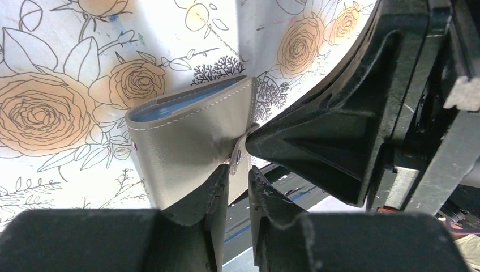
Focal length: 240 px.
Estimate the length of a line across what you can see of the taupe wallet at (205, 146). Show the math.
Actual size ≈ 6.9 cm
Endpoints: (140, 165), (246, 135)
Size in the image = √((246 - 140)² + (165 - 135)²) = 110 px
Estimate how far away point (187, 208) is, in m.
0.080
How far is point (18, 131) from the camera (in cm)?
10.1
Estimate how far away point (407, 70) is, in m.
0.074
